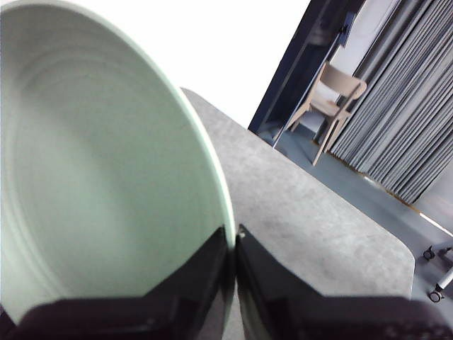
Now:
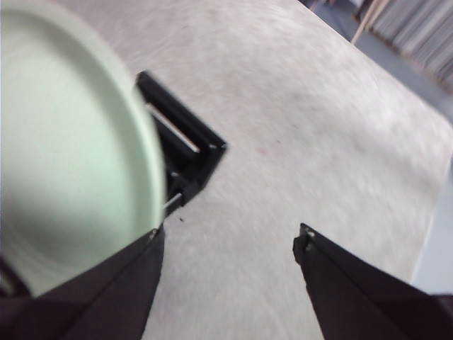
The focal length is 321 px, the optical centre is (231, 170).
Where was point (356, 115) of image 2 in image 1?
[322, 240]
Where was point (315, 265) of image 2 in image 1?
on the gripper
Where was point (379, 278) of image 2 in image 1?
on the gripper
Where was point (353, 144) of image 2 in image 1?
[322, 269]
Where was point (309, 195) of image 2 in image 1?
hidden
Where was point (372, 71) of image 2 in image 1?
[332, 199]
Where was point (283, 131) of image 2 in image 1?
hidden
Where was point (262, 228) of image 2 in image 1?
out of view
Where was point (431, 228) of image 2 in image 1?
out of view
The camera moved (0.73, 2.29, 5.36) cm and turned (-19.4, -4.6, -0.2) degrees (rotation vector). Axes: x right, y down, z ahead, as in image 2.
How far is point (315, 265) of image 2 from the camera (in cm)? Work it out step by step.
Match in image 1: it moves with the camera, so can't triangulate
Estimated depth ≈ 11.3 cm
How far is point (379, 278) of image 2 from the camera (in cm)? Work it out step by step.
Match in image 1: it moves with the camera, so can't triangulate
Estimated depth ≈ 8.8 cm
